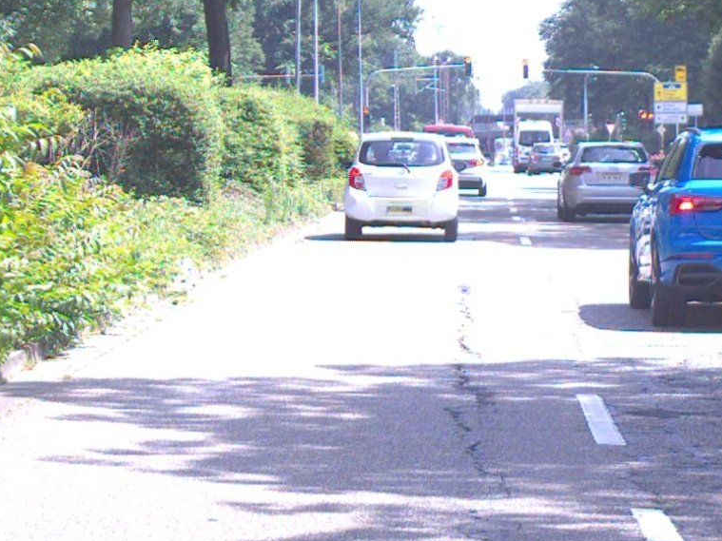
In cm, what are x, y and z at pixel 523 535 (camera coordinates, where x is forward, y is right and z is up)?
(1265, 63, -102)

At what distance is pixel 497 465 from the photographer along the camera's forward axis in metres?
15.1

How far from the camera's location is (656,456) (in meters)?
15.8

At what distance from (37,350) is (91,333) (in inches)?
148

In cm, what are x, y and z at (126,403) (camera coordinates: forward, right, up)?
(1820, -131, -74)

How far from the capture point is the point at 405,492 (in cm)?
1406

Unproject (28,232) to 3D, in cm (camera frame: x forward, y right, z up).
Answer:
(1814, -186, 21)

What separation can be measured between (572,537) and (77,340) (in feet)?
30.7

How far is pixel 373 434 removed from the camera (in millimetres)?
16625

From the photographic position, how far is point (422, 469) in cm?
1501

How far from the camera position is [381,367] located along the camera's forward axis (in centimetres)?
2098

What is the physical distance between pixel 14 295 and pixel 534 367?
4127 mm

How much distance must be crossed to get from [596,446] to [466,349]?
677 centimetres

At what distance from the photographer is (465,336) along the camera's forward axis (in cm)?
2450

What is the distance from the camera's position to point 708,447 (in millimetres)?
16186

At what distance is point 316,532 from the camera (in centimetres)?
1255
